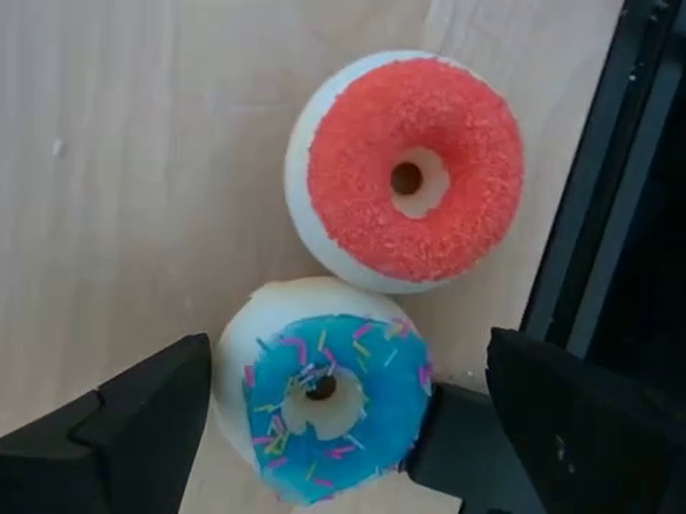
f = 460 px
The spot at (476,212) is at a depth of 94 millimetres.
From the spot at (290,481) to the spot at (66,212) it is 79 millimetres.
The spot at (458,477) appears at a camera distance of 119 millimetres.
